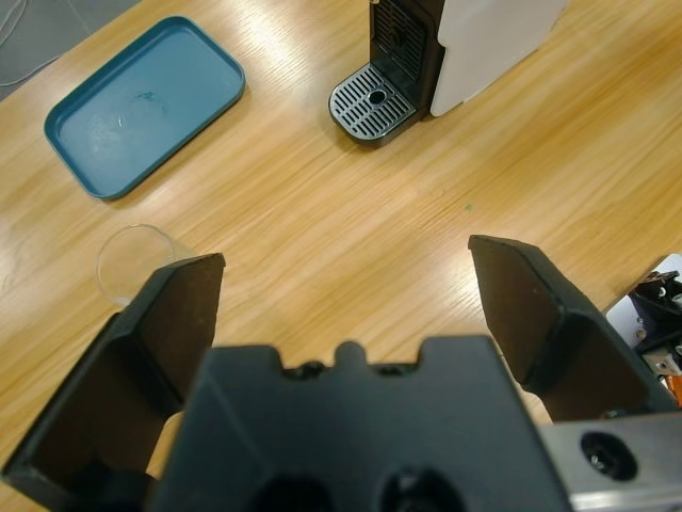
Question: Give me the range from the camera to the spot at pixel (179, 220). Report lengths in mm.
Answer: It's about 369 mm away.

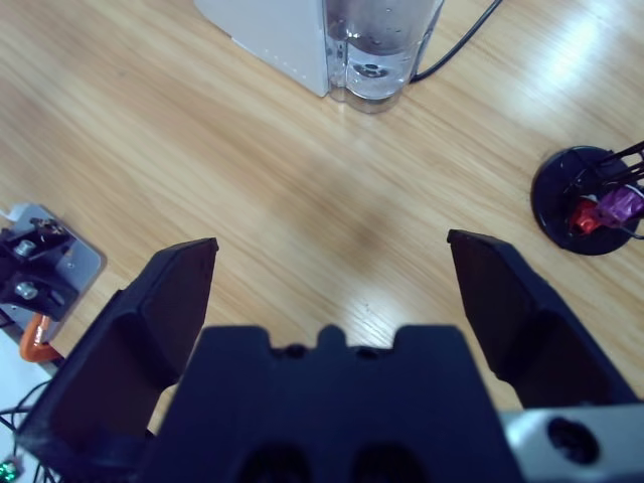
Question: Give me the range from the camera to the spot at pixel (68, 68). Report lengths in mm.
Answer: It's about 333 mm away.

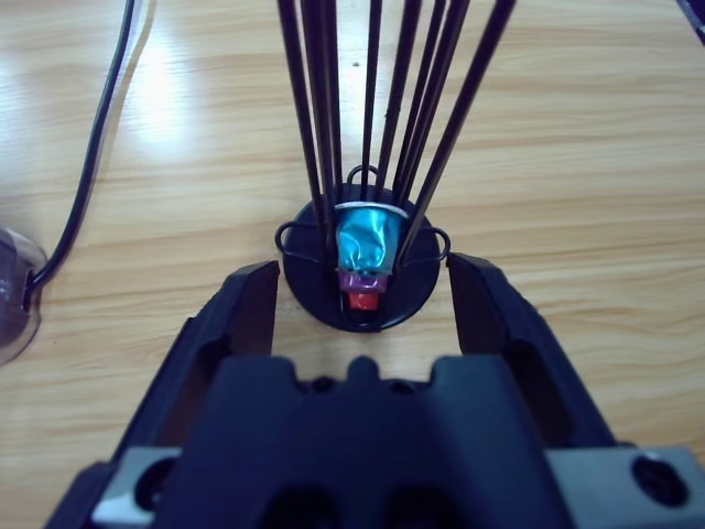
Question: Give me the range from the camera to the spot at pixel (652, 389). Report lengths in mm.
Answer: It's about 217 mm away.

